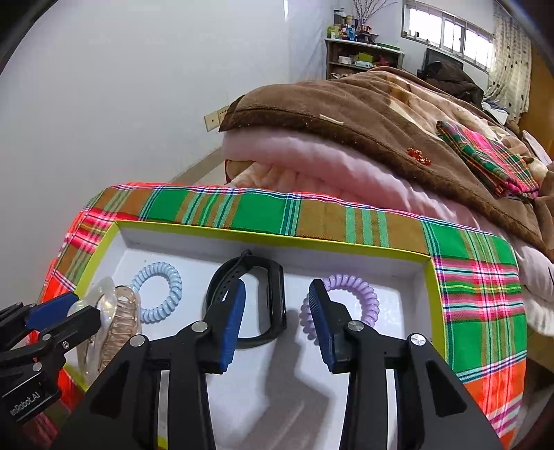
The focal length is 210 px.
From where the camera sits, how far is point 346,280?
143 millimetres

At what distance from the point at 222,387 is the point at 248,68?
1.344 meters

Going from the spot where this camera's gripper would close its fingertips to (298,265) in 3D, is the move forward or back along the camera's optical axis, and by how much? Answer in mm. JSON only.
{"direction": "forward", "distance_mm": 24}

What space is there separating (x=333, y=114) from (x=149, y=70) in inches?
30.69

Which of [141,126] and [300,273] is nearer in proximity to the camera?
[300,273]

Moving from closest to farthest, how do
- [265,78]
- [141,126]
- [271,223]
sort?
[271,223] < [141,126] < [265,78]

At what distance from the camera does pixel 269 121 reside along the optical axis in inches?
12.66

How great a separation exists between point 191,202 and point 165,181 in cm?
83.8

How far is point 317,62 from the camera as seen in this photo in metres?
1.426

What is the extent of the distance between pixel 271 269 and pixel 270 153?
0.247 metres

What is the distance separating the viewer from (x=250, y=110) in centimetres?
33.8

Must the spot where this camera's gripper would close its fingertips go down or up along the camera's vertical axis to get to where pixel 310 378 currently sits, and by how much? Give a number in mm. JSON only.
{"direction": "down", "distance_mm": 55}

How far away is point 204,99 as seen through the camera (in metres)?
0.852

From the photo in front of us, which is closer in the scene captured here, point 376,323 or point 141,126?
point 376,323

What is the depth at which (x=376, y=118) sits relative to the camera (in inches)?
13.08

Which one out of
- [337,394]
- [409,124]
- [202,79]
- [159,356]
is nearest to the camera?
[159,356]

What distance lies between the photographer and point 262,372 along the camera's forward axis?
0.115 metres

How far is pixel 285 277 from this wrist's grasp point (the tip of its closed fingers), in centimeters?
2.8

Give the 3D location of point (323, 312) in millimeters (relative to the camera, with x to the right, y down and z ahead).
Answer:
(22, 36, 90)

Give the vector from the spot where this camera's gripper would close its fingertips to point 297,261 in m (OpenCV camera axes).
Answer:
(0.015, -0.016, 0.022)

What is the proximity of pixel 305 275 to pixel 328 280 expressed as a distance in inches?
0.72

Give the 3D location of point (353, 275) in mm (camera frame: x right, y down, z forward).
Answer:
(57, 31, 147)

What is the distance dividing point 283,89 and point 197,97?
2.274 feet

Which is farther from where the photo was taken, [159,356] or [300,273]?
[300,273]

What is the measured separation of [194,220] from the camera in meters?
0.197

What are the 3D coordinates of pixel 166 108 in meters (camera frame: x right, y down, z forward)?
(-0.471, -0.535, 0.715)

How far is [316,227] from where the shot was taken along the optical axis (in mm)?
182
